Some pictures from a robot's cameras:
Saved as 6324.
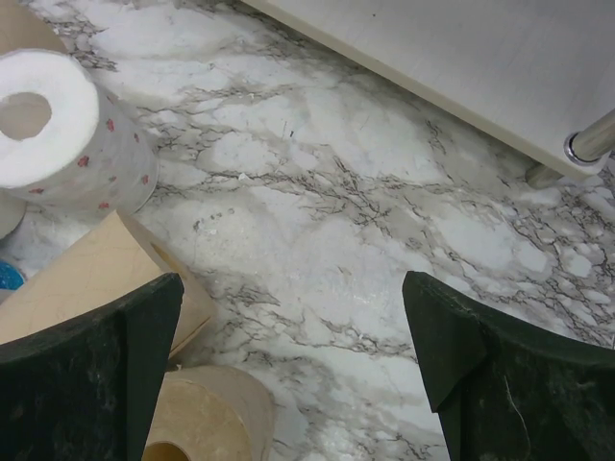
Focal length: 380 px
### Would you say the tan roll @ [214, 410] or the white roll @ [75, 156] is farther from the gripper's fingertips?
The white roll.

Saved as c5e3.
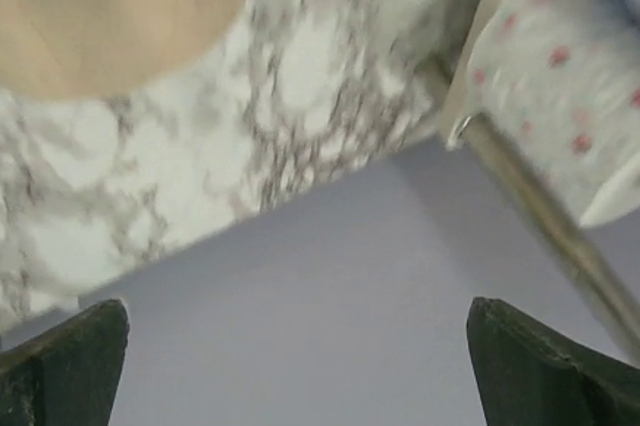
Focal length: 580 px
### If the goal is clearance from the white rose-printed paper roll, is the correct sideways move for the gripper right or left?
Left.

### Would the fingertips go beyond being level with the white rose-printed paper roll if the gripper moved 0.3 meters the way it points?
Yes.

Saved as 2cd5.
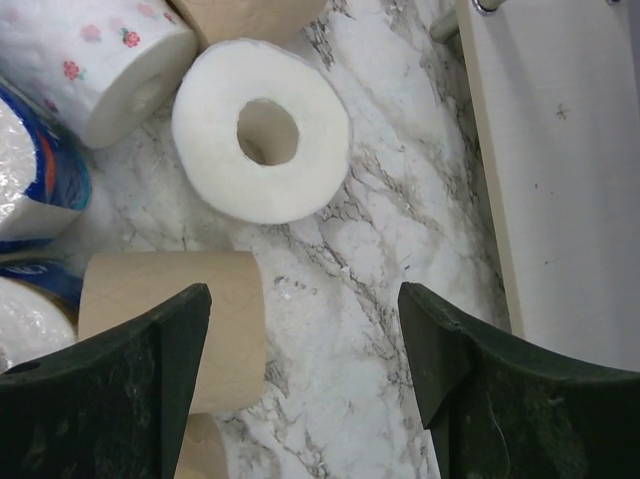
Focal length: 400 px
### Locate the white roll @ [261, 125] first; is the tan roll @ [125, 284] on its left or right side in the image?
Left.

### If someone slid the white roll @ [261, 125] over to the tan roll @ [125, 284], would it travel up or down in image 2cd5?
Down.

